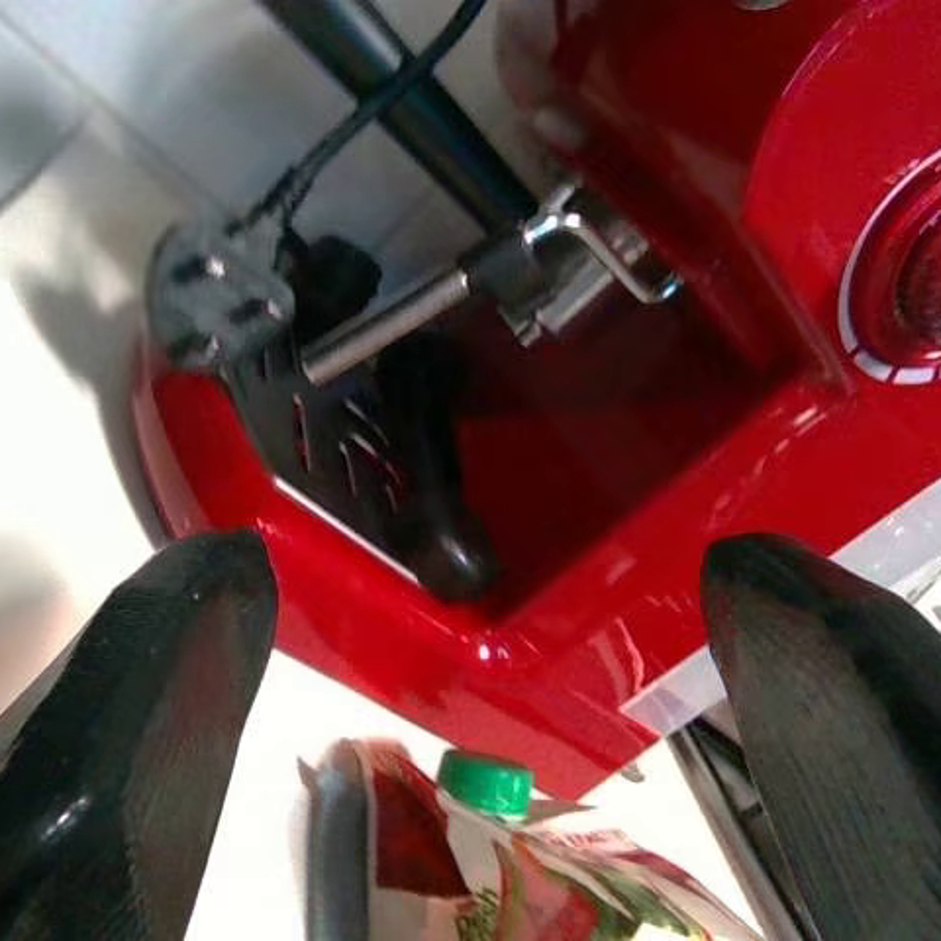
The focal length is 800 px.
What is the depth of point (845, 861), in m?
0.07
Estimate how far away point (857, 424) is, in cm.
26.1
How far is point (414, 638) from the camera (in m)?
0.28
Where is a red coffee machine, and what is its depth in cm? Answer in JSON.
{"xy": [802, 204], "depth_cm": 20.8}
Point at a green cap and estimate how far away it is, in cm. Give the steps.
Position in the image: (493, 785)
Edge pixels: (437, 774), (529, 794)
Size in pixels = √((529 − 437)² + (794 − 774)²) = 94 px
True size ≈ 3.1 cm
Depth = focal length × true size / size in pixels = 800 × 3.1 / 94 = 26.4 cm
